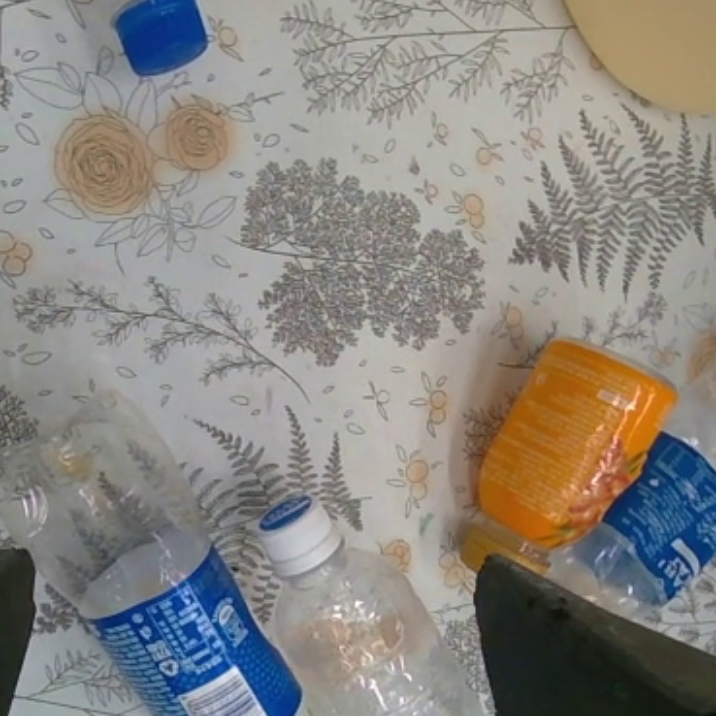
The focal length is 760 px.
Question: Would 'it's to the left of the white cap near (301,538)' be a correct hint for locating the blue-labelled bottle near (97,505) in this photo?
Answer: Yes.

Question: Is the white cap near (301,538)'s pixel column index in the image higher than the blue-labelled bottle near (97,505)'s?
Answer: Yes.

